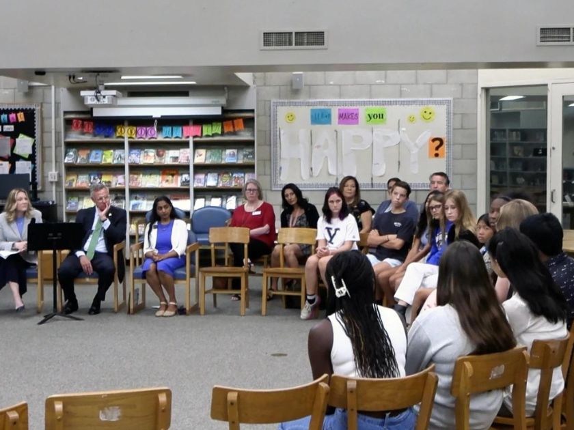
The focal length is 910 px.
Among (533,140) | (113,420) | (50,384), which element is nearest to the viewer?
(113,420)

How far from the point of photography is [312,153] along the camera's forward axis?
36.1 ft

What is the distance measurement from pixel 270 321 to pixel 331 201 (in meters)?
1.17

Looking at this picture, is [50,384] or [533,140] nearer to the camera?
[50,384]

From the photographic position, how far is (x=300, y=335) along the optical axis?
6.98 meters

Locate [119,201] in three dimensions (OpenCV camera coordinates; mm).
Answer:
(-2062, -164, 11123)

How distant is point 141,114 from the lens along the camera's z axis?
1073cm

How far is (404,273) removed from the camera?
274 inches

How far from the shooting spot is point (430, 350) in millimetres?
3314

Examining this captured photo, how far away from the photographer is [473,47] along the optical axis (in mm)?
7727

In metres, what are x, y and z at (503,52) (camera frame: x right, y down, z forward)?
(1.82, -1.36, 7.72)

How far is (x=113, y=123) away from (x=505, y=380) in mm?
8525

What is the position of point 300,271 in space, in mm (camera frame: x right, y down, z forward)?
(114, 491, 7842)

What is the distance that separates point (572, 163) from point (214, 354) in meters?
5.64

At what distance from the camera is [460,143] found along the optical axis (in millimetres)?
10980

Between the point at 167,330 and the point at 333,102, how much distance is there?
463 centimetres

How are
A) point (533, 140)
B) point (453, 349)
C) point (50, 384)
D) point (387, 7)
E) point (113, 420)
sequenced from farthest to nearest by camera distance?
point (533, 140) → point (387, 7) → point (50, 384) → point (453, 349) → point (113, 420)

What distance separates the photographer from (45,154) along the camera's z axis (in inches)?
443

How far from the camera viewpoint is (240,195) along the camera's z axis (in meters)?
11.1

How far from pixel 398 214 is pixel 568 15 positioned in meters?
2.18

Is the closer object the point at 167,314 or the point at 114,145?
the point at 167,314

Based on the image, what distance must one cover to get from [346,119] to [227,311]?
12.2ft
